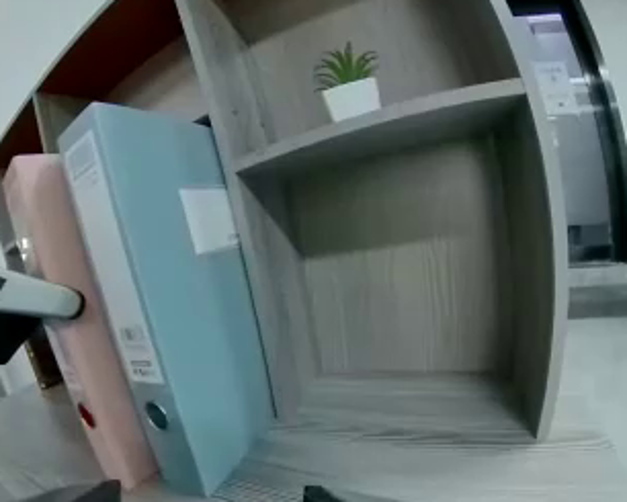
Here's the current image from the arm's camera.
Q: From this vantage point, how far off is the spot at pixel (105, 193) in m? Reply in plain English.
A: 0.185 metres, roughly.
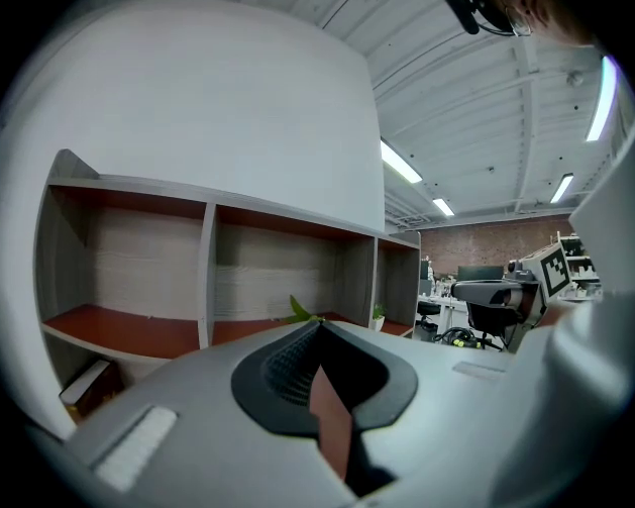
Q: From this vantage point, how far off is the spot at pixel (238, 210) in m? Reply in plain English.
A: 0.186 metres, roughly.
